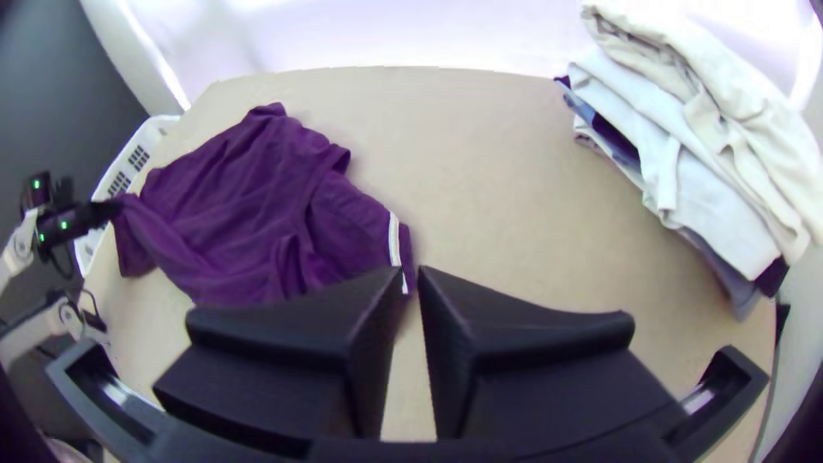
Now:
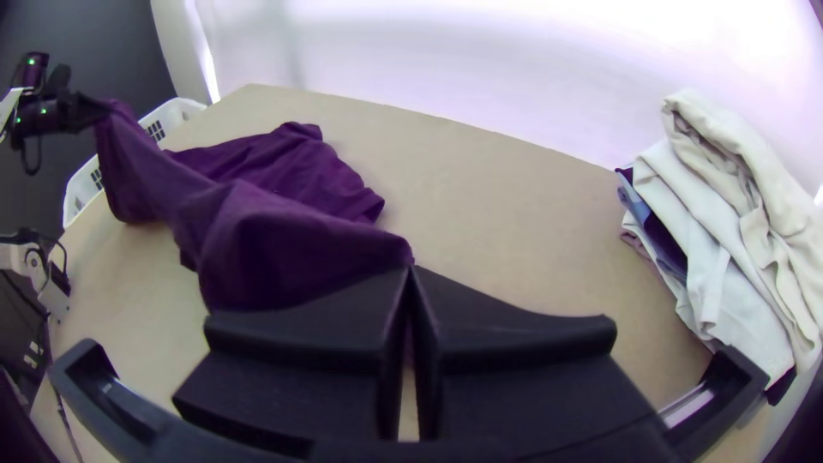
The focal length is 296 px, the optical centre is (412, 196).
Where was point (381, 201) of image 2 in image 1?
[346, 151]
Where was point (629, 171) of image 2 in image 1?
[566, 79]
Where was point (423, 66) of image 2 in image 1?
[366, 23]
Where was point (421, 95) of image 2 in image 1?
[370, 49]
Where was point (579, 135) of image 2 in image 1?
[525, 53]
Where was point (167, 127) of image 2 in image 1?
[149, 147]
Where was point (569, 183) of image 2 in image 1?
[519, 99]
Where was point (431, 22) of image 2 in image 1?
out of view
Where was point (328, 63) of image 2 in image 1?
[280, 43]
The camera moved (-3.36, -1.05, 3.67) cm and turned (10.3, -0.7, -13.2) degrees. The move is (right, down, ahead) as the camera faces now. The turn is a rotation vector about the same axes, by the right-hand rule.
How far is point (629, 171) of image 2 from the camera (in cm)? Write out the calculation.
Match in image 1: (566, 79)
Lens distortion: too large to triangulate
Depth: about 23.7 cm
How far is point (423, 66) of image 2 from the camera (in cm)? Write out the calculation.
Match in image 1: (366, 23)
Lens distortion: too large to triangulate
Depth: about 48.2 cm
